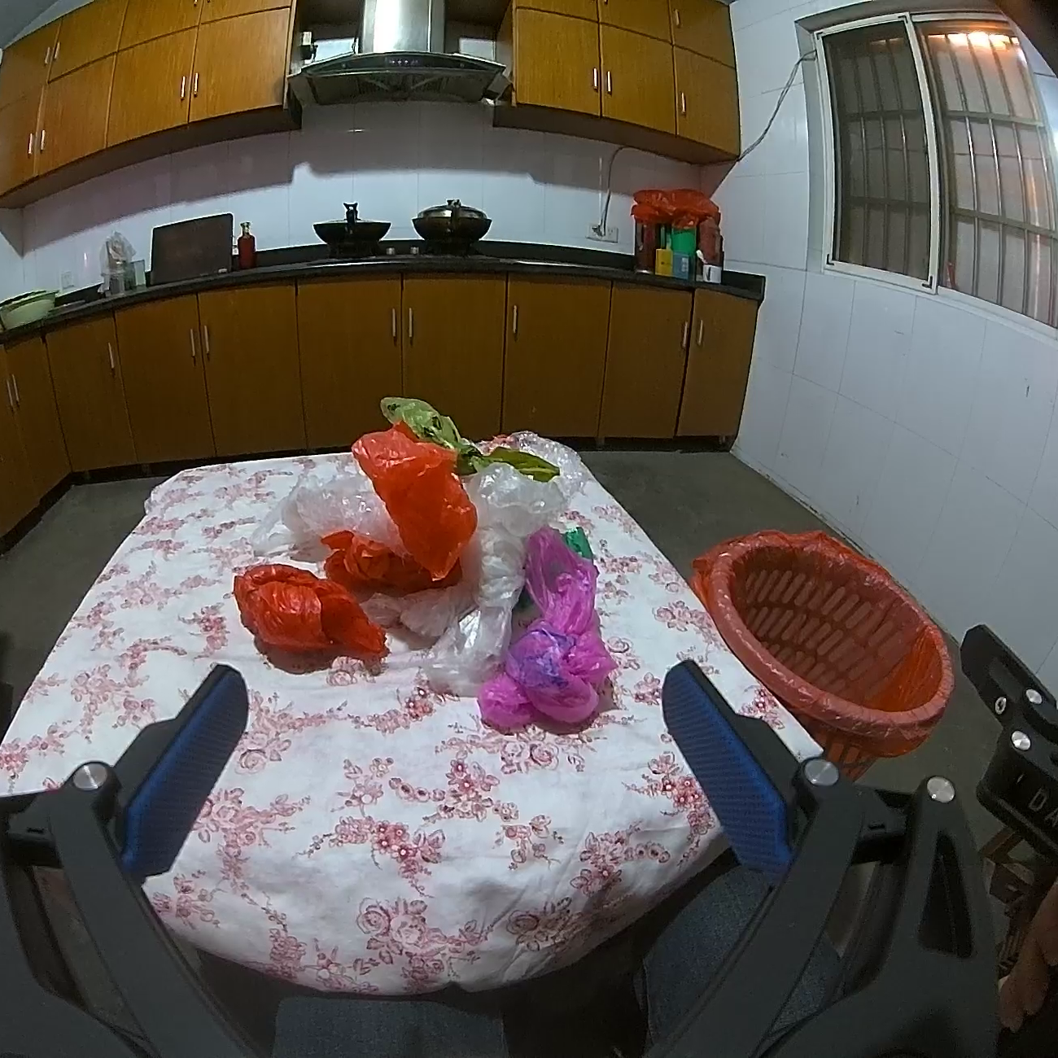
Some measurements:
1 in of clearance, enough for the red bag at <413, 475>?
no
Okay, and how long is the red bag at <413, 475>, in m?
around 0.093 m
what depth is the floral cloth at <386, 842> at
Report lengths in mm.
around 216 mm
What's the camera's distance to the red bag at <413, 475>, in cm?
around 31.0 cm
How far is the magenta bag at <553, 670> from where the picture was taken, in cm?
around 27.1 cm
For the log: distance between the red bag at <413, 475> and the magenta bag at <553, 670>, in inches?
around 5.7 in
